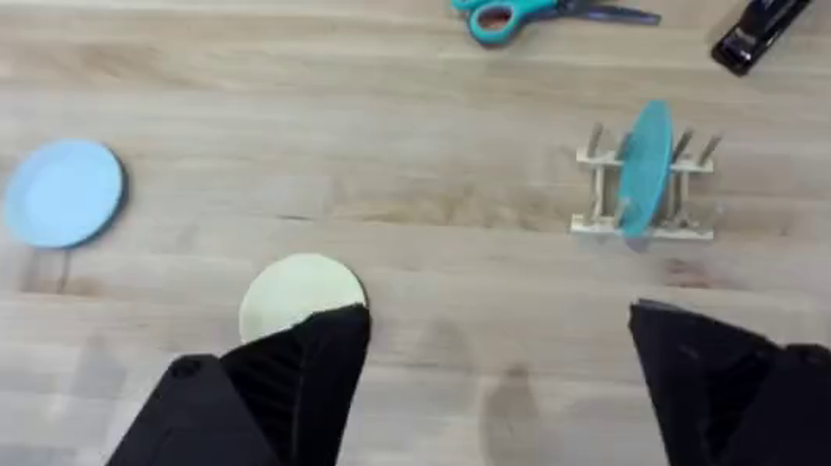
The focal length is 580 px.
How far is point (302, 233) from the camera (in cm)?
54.6
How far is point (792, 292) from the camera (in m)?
0.51
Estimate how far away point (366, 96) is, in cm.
58.1
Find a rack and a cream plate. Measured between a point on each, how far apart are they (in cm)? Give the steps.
Rack: at (599, 193), depth ≈ 53.2 cm
Cream plate: at (292, 291), depth ≈ 53.1 cm
Gap in the image plane ≈ 29.7 cm
Depth gap = 53.2 - 53.1 = 0.1 cm
Total distance = sqrt(gap in the image plane^2 + depth gap^2) = sqrt(29.7^2 + 0.1^2) = 29.7 cm
